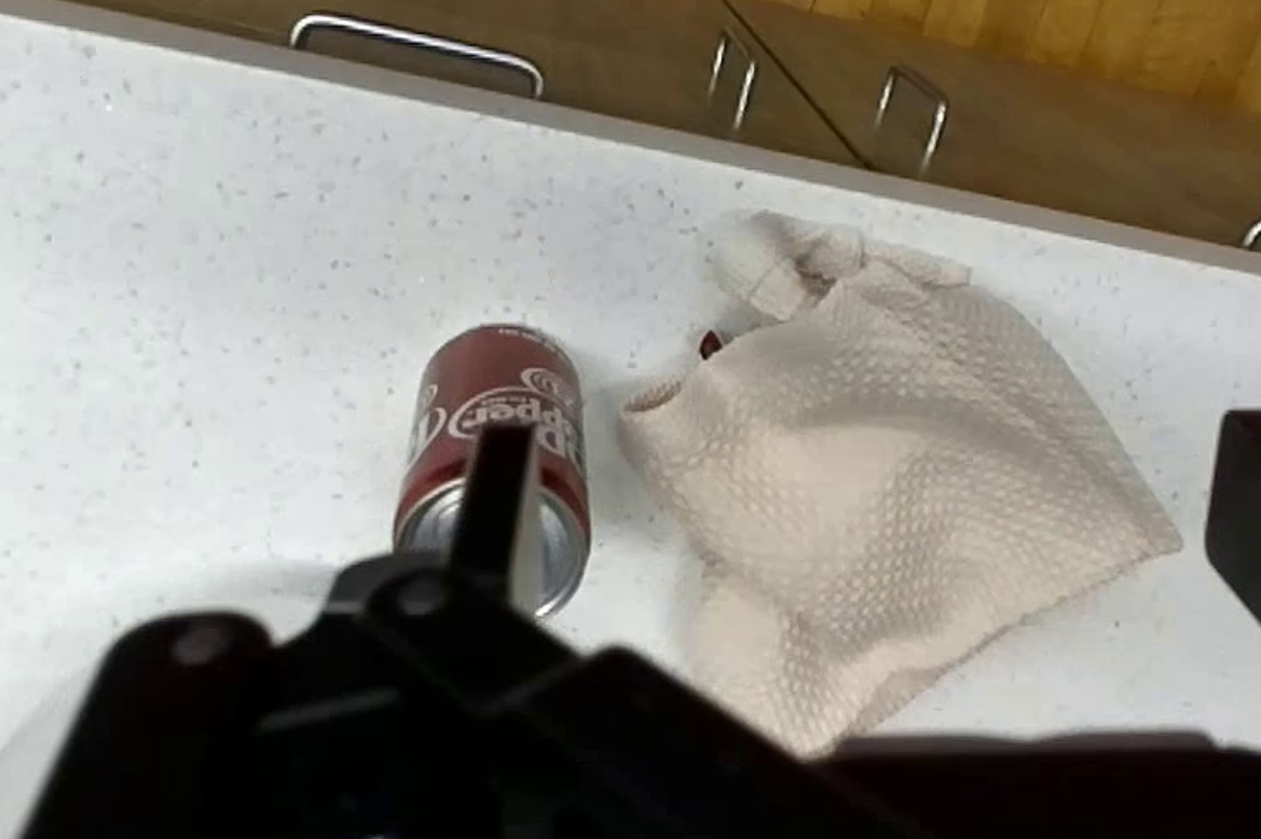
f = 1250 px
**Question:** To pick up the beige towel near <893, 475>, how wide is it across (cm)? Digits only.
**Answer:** 13.4

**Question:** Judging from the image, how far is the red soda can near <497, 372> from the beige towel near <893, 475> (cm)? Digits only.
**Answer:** 13.9

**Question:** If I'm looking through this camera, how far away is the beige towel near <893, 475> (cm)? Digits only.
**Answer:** 42.6

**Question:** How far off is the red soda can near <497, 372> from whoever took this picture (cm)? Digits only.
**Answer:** 39.9

